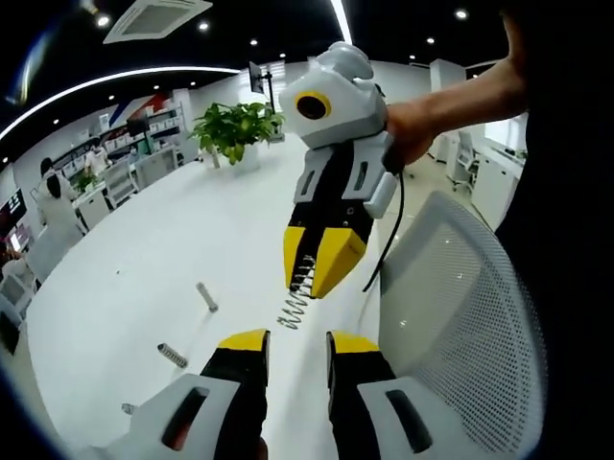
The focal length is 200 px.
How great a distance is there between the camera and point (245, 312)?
28.4cm

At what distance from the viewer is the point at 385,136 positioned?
0.132 meters

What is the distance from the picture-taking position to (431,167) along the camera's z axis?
3.297m

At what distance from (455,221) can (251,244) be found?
370mm

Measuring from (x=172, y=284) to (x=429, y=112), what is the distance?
48.7 cm

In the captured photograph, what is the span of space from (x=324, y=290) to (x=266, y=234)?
335mm

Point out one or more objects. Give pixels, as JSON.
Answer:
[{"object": "mesh chair", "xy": [460, 287]}, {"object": "spring", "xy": [297, 299]}]

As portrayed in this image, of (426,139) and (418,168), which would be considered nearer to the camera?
(426,139)

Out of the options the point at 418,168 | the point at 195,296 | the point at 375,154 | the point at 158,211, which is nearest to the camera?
the point at 375,154

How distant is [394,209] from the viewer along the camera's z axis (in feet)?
7.073

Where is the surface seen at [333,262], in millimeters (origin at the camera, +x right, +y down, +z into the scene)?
(19, 14, 122)

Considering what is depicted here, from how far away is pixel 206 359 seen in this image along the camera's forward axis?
219 millimetres

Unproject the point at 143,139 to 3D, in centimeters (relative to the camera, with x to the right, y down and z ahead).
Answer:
(-380.5, -238.8, 330.6)

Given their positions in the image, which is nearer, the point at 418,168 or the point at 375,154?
the point at 375,154

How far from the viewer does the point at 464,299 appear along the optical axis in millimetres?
172

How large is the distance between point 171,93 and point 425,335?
755.1cm

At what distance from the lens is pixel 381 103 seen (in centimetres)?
13.4

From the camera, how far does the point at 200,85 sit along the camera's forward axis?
4815 mm
